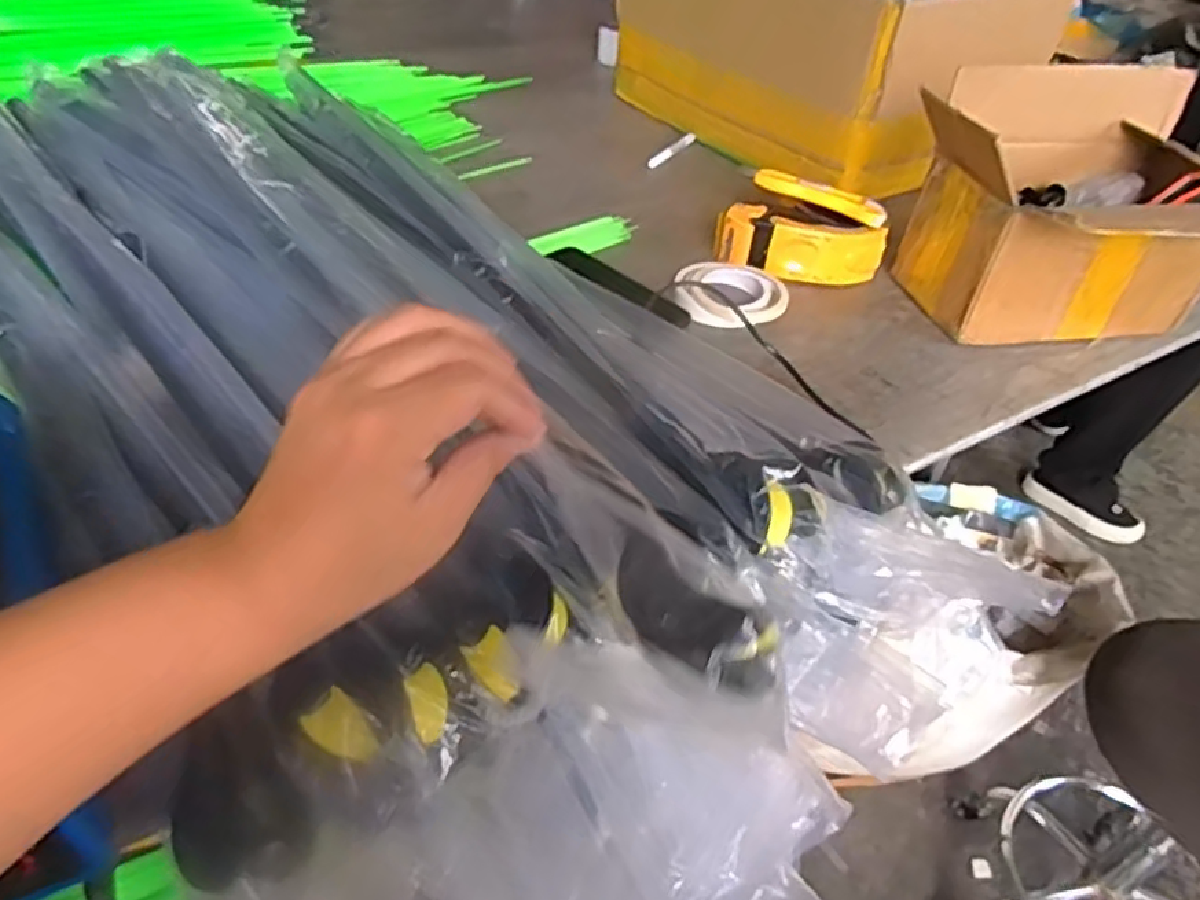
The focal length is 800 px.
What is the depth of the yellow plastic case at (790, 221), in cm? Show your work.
Edges: (720, 213), (881, 262)
Actual span: about 17.6 cm
Apparent span = sqrt((881 - 720)^2 + (262 - 213)^2) = 168 px
Distance from the camera = focal length * actual span / apparent span = 800 * 17.6 / 168 = 83.8 cm
